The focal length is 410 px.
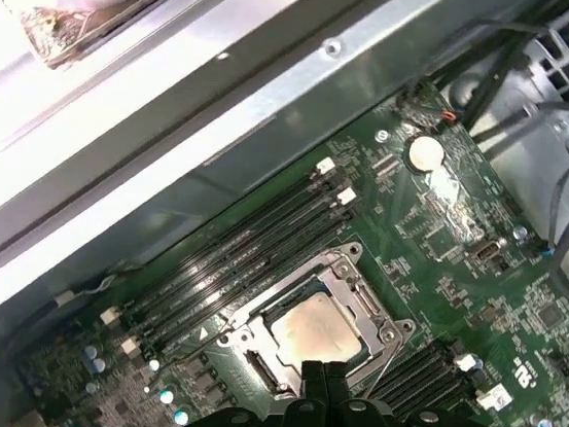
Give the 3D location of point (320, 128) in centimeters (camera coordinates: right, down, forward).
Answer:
(1.8, -4.3, 20.8)

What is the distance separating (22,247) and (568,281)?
270 mm

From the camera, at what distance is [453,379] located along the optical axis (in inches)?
9.11

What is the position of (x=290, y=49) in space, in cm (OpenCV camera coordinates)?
(0.1, -3.8, 9.6)

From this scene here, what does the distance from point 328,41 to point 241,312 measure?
18.0 centimetres

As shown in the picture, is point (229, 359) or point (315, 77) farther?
point (229, 359)

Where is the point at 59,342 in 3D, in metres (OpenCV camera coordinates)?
(-0.135, 0.077, 0.246)

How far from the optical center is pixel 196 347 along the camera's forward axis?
0.243m

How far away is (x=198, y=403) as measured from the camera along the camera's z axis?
24.2 cm

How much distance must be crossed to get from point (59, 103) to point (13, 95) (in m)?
0.031

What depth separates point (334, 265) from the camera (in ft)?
0.775

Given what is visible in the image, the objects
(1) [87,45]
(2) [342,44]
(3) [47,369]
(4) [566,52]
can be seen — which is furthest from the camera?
(1) [87,45]

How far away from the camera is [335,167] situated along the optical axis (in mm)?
242

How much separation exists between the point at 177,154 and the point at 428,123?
0.188 meters

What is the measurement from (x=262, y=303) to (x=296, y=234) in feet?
0.149

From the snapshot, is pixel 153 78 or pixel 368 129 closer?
pixel 368 129

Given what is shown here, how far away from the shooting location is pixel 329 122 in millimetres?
211

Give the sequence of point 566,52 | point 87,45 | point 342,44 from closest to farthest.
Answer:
point 342,44
point 566,52
point 87,45

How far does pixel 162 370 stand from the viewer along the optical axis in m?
0.243

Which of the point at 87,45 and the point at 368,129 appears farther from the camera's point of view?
the point at 87,45

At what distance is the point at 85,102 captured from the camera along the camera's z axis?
276mm

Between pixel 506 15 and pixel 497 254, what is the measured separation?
0.141 metres

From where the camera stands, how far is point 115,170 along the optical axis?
0.096 metres
